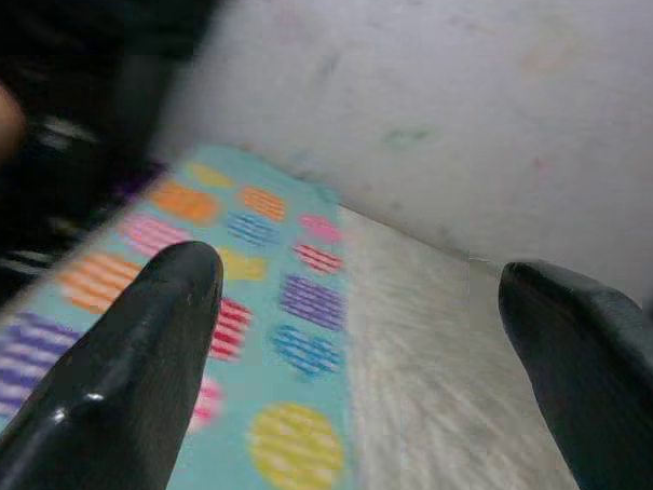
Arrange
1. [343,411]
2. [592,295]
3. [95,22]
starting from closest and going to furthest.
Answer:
[592,295] < [343,411] < [95,22]

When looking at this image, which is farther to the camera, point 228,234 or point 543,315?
point 228,234

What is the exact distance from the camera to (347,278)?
998 millimetres

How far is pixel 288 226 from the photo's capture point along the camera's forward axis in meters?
1.08

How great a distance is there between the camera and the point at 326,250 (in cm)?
106.4

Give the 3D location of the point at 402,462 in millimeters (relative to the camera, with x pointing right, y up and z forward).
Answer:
(108, -310, 621)

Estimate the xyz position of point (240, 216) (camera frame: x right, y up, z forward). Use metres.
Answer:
(-0.194, 0.065, 1.005)

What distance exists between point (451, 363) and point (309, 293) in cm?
32.8

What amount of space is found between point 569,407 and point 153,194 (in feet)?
3.05

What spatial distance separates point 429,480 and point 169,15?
963 mm

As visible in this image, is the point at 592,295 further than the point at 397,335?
No

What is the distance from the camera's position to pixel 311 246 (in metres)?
1.04

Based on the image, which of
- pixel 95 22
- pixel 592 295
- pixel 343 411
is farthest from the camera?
pixel 95 22

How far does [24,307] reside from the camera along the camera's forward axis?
21.99 inches

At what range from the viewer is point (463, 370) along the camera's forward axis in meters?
0.89

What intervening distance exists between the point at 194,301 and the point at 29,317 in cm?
58.3

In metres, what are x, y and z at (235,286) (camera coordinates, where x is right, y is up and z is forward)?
(-0.159, -0.074, 0.785)

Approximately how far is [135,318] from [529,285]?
0.241 ft

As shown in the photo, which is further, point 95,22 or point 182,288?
point 95,22

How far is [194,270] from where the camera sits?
3.38 inches

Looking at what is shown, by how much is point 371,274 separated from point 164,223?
49.1 cm

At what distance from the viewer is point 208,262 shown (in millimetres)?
93

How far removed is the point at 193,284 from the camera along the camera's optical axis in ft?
0.27
